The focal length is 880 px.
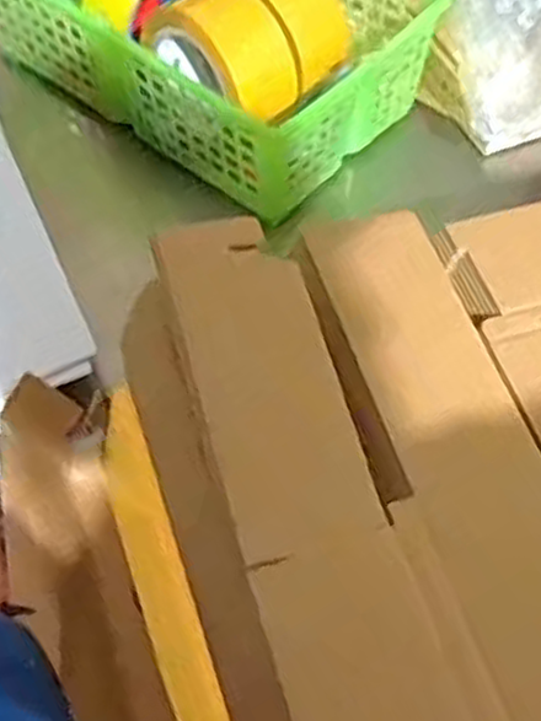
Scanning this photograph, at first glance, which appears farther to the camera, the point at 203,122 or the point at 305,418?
the point at 203,122

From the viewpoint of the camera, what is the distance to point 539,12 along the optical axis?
605 mm

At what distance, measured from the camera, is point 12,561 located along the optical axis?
0.46 m

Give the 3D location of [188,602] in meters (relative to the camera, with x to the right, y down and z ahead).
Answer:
(-0.042, 0.125, 0.451)

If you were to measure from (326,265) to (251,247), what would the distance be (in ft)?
0.15

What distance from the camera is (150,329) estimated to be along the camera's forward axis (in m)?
0.49

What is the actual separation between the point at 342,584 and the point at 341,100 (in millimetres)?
377

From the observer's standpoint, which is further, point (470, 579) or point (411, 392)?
point (411, 392)

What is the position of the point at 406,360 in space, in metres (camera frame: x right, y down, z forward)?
(0.075, 0.000, 0.482)

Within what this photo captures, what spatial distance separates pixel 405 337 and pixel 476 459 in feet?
0.28

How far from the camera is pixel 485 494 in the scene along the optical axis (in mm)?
430

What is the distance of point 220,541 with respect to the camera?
447 mm

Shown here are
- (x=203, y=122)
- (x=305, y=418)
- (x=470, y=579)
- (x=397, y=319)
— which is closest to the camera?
(x=470, y=579)

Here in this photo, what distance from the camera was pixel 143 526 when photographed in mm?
487

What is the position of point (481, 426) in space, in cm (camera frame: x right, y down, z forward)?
(11.0, 3.5, 45.4)

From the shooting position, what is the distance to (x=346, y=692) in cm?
37.0

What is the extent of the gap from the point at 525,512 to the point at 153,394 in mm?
213

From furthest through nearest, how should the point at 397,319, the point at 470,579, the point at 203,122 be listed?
the point at 203,122
the point at 397,319
the point at 470,579

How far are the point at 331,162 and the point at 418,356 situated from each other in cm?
24.1

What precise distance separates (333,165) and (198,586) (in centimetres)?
35.7

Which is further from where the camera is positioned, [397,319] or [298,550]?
[397,319]

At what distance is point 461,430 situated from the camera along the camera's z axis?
0.45 meters

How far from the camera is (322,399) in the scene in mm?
452
